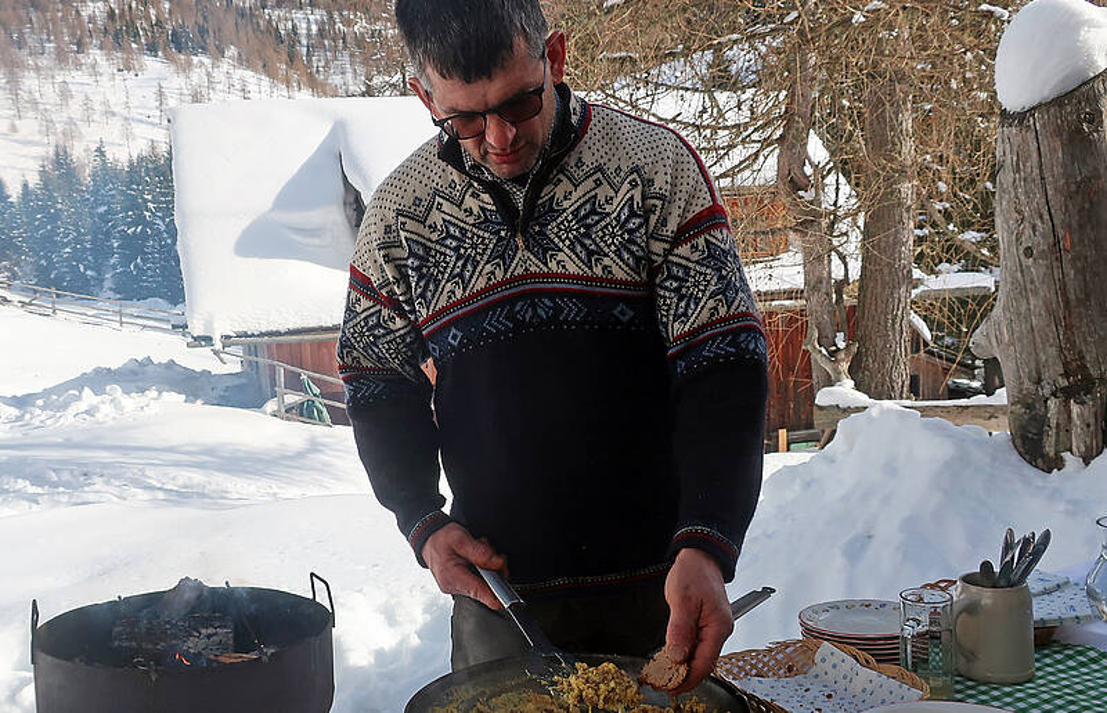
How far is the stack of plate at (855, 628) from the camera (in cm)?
146.1
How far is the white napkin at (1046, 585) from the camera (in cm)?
160.7
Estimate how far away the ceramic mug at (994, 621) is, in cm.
129.1
